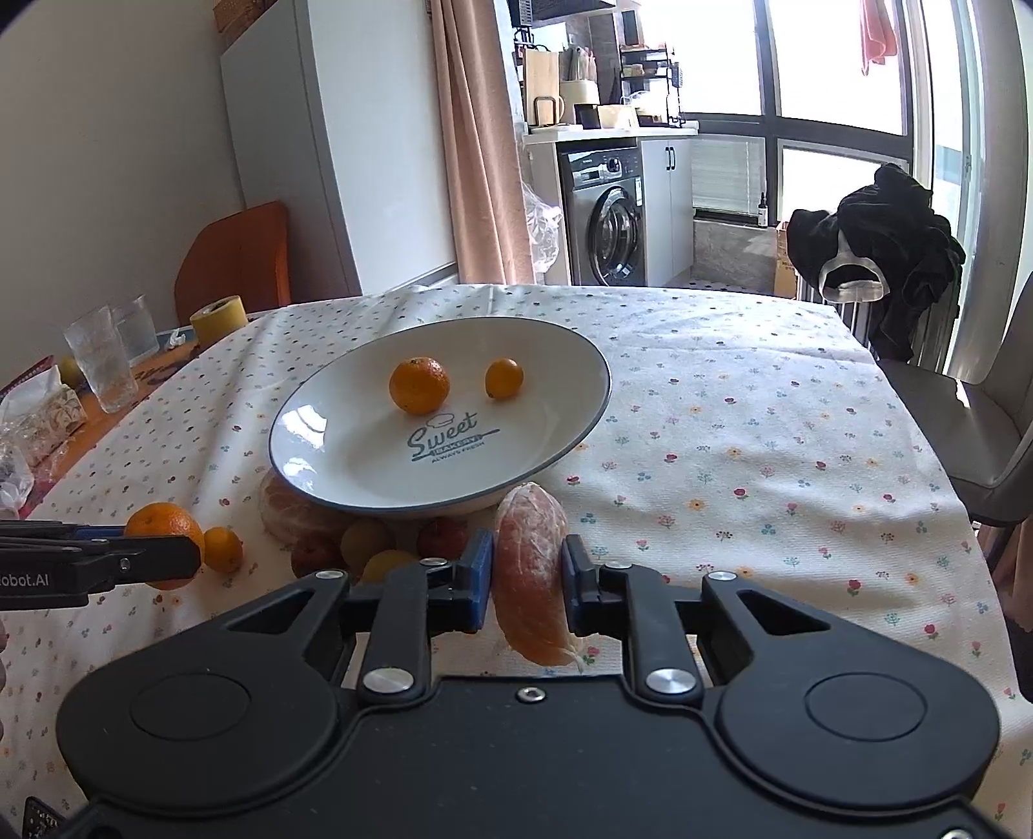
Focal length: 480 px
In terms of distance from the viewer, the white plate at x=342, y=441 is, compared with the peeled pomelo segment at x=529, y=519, farther.
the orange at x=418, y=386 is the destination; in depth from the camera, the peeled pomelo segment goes farther
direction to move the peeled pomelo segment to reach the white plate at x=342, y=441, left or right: left
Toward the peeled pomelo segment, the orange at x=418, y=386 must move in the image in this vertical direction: down.
